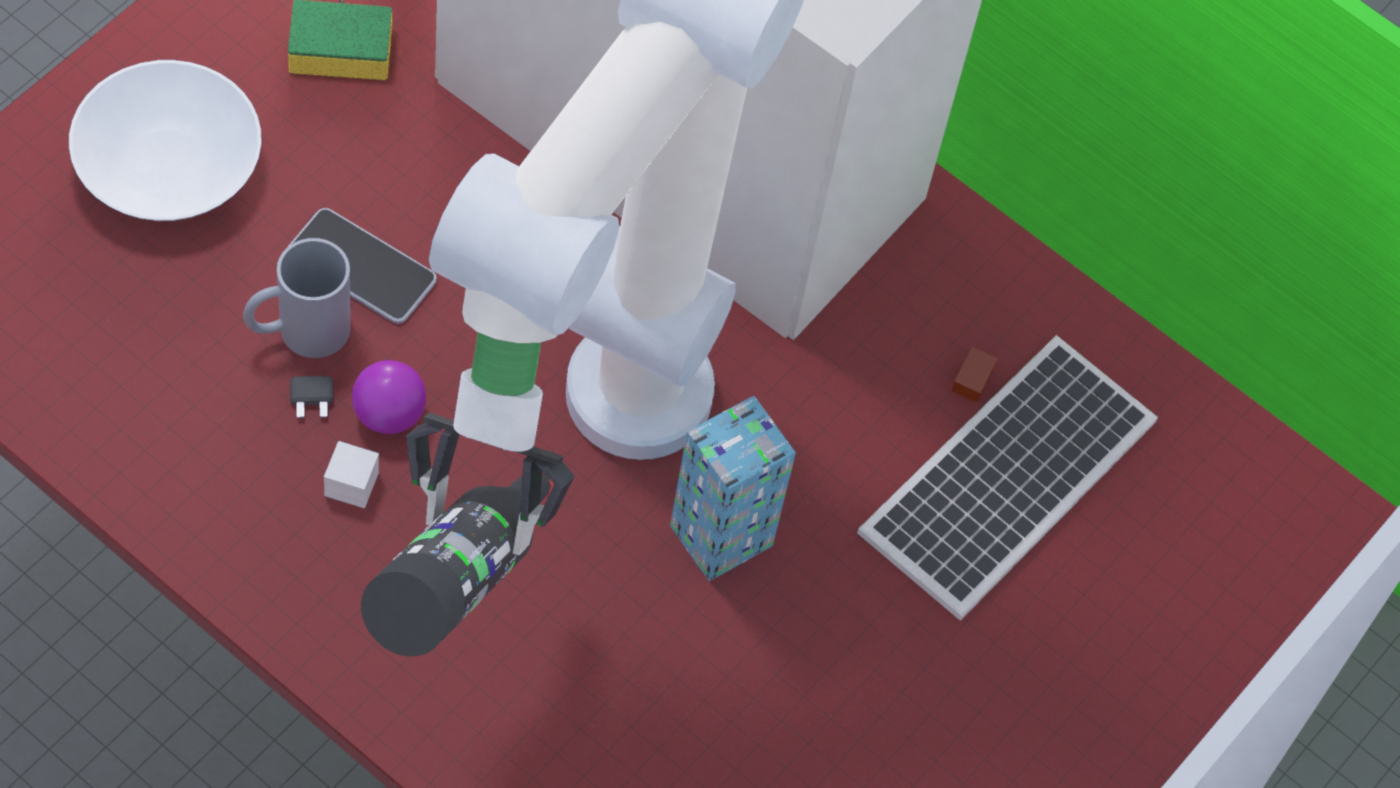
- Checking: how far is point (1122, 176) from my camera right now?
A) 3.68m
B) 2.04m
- A)
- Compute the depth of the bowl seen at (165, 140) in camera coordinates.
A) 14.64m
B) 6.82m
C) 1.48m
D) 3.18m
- D)
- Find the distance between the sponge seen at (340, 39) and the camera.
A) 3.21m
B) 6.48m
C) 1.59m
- A)
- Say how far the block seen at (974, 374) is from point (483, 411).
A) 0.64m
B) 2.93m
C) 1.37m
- A)
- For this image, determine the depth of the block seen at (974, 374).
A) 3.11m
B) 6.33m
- A)
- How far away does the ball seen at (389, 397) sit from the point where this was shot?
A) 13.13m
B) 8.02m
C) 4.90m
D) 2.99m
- D)
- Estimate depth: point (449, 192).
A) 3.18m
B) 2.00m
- A)
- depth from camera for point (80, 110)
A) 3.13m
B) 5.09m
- A)
